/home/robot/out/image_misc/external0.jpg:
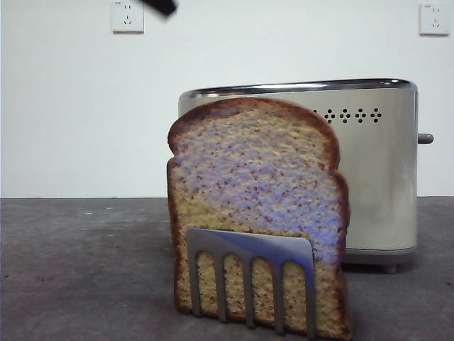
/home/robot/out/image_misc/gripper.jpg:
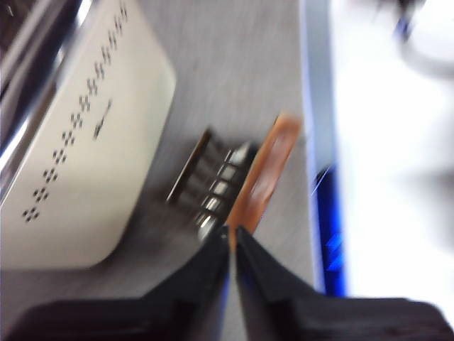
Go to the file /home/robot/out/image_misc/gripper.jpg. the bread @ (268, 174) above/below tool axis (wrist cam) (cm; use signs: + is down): -0.4
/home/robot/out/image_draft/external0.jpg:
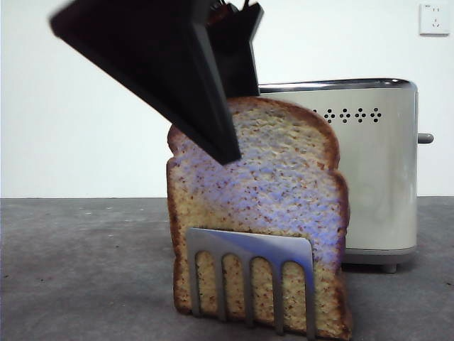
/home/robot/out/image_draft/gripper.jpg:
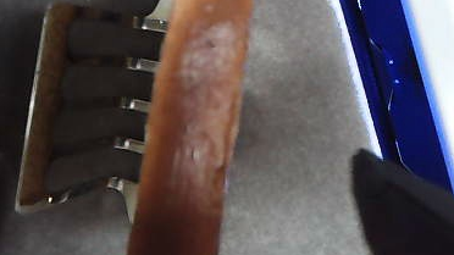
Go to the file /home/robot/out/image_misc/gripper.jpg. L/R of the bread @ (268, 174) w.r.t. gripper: right
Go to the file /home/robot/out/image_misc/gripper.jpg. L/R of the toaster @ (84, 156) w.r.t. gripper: left
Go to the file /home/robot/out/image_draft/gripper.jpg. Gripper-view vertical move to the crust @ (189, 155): up
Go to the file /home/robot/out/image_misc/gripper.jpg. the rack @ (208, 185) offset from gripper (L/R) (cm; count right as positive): -2.6
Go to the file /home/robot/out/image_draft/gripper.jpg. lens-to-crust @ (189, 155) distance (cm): 10.5
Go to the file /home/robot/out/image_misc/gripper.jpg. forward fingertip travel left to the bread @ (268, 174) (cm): 6.9
